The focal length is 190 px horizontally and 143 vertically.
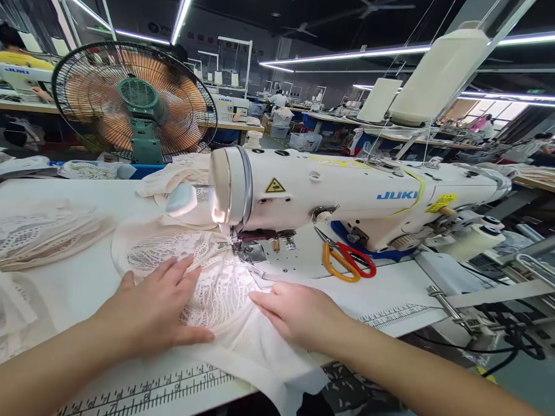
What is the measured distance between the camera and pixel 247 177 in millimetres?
175

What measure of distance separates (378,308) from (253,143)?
1.211ft

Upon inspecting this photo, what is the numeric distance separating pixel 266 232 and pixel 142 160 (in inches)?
24.97

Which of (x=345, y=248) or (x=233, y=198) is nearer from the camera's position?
(x=233, y=198)

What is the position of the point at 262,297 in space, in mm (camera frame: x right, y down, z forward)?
(-21, 153, 253)

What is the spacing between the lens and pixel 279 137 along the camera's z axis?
4.218 metres

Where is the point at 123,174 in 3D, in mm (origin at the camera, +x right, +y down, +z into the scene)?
(-472, -136, 569)

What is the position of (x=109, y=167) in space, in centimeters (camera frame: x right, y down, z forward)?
(-49.9, -16.2, 54.5)

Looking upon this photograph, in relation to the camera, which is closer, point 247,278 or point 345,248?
point 247,278

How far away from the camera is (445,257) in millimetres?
428

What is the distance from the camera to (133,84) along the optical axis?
49.2cm

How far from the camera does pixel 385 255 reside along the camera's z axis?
1.336ft

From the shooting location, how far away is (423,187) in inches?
10.40

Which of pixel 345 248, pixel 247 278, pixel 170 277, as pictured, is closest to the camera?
pixel 170 277

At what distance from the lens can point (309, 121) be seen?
3592 mm

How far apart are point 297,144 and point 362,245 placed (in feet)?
11.128

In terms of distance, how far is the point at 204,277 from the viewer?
27.9 cm

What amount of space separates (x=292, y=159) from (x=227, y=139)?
1.991 metres

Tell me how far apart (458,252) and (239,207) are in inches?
19.68

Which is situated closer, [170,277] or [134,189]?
[170,277]

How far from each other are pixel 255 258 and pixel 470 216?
37.2 cm

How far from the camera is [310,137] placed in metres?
3.465

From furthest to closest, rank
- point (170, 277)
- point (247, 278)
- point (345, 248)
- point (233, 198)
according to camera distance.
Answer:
point (345, 248), point (247, 278), point (170, 277), point (233, 198)
